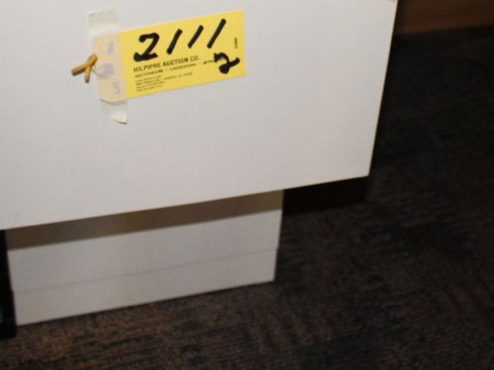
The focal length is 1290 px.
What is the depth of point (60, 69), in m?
1.204
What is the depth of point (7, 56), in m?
1.183
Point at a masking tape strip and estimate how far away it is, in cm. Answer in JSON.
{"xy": [109, 62], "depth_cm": 120.4}
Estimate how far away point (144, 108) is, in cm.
125.3
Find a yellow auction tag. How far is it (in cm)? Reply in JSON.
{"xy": [183, 54], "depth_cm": 122.8}
